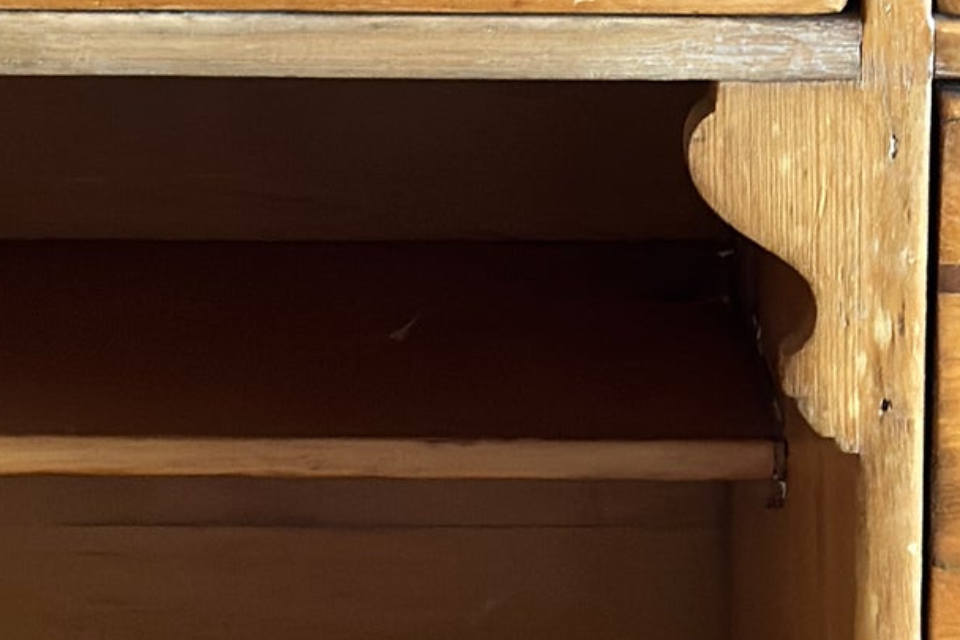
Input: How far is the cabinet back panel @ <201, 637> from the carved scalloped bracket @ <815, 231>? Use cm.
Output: 63.5 centimetres
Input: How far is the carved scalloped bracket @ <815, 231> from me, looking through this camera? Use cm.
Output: Looks like 170.3 centimetres.
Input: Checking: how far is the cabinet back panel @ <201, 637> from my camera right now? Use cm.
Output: The camera is 229.5 centimetres from the cabinet back panel @ <201, 637>.
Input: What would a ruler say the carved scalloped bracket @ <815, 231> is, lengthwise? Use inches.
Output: Somewhere around 4.8 inches.
